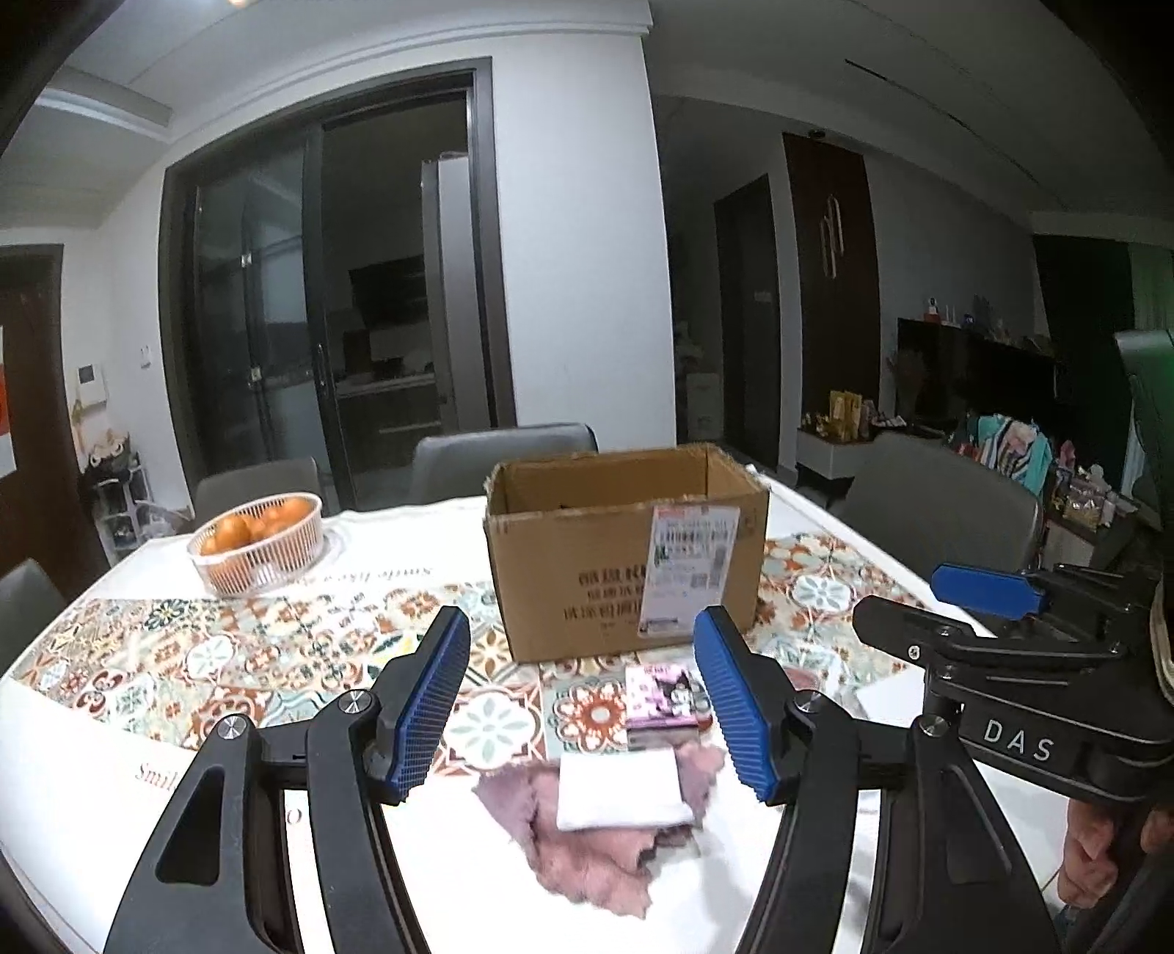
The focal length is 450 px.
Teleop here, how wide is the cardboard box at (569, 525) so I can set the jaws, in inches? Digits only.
8.9
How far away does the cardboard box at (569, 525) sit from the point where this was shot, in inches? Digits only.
13.2
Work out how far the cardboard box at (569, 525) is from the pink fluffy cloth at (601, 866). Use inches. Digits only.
9.4
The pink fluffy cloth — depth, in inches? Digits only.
7.7
